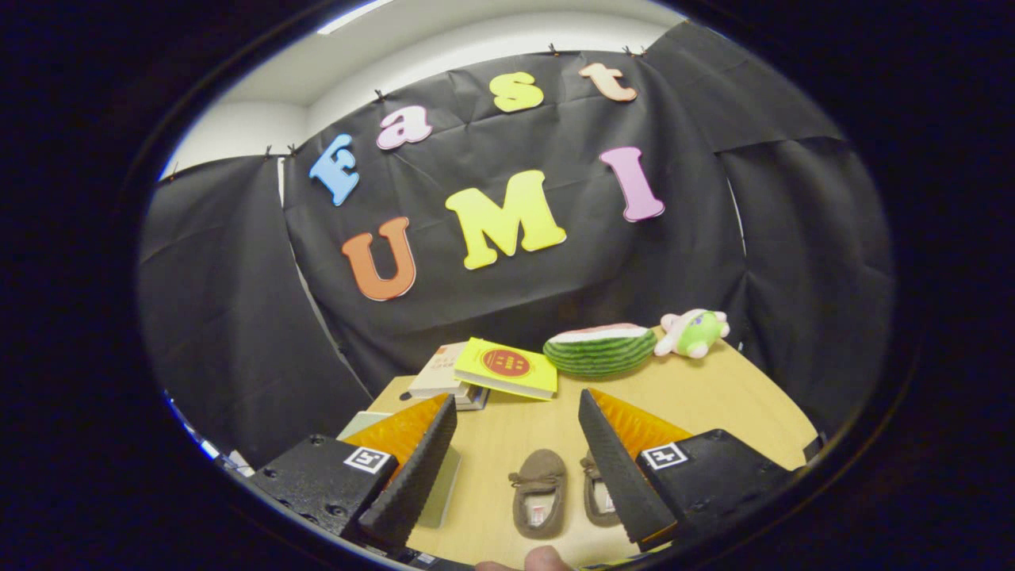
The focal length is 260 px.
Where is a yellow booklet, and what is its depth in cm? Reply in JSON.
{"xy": [509, 369], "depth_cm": 64.6}
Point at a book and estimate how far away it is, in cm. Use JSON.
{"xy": [434, 381], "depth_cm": 62.6}
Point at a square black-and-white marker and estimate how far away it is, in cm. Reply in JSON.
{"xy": [664, 454], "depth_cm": 6.3}
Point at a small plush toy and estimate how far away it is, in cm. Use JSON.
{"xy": [695, 327], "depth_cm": 53.6}
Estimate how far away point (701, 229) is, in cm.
77.6
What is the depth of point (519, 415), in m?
0.581
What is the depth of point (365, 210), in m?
0.871
